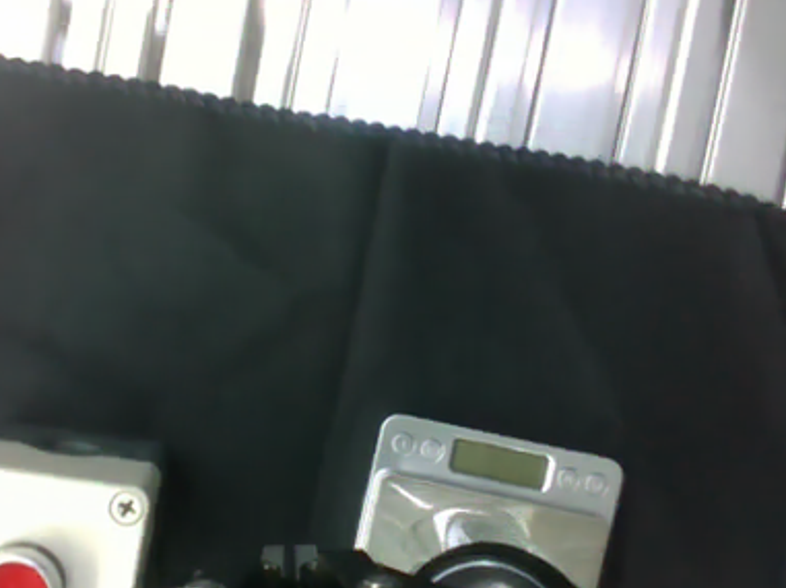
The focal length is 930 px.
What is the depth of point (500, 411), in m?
0.397
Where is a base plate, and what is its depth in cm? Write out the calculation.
Location: (487, 483)
Opposite edges: (367, 484), (609, 536)
Apparent size = √((609 - 367)² + (536 - 484)²) = 248 px
Actual size ≈ 10.5 cm
Distance from the camera = focal length × actual size / apparent size = 930 × 10.5 / 248 = 39.4 cm
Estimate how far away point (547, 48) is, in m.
0.397
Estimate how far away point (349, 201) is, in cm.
39.2
